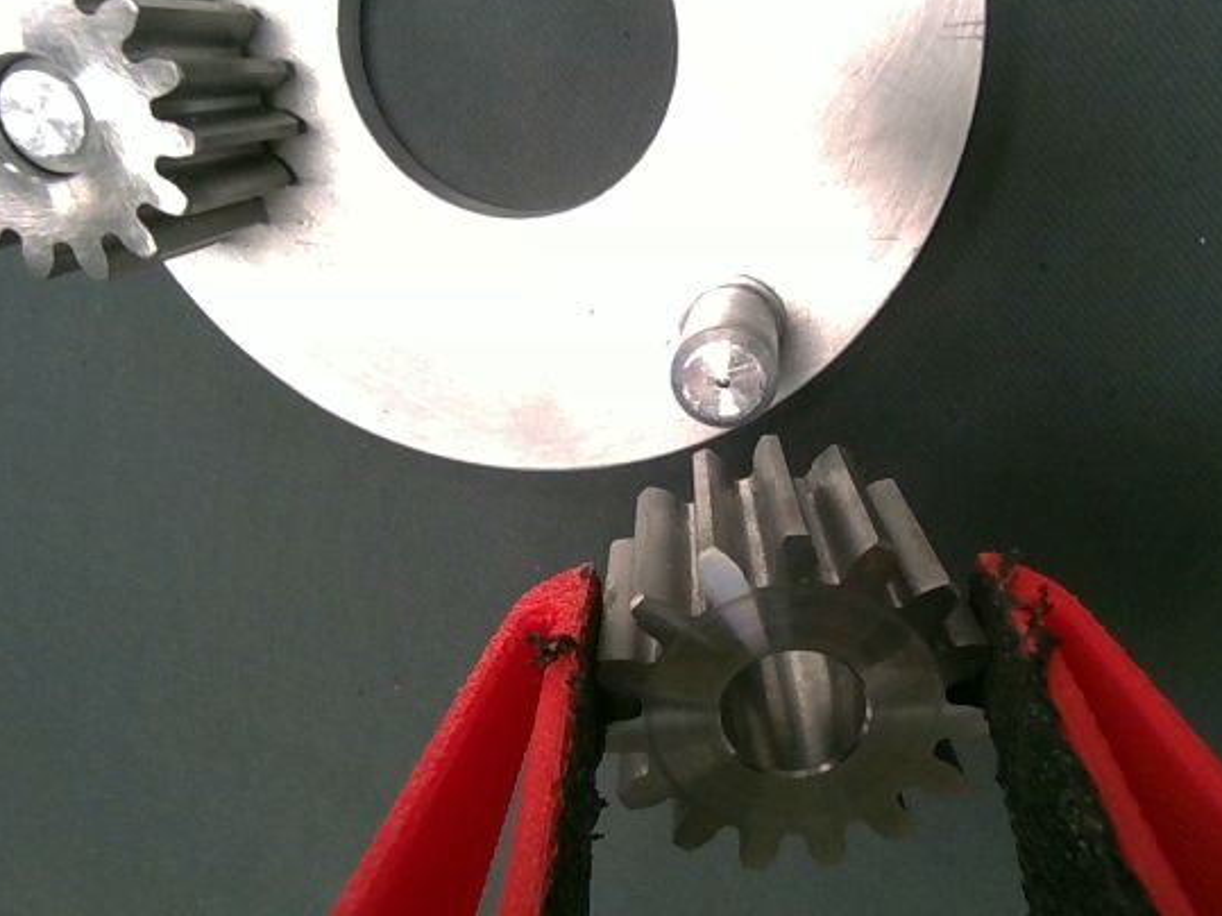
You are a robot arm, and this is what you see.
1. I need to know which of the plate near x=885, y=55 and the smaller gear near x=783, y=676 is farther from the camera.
The plate.
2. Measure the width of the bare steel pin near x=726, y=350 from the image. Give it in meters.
Approx. 0.014 m.
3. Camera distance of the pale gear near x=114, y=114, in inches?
Approx. 4.2 in.
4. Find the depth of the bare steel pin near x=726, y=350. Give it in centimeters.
Approx. 11.4 cm.
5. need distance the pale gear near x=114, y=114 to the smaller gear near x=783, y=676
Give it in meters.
Approx. 0.104 m.
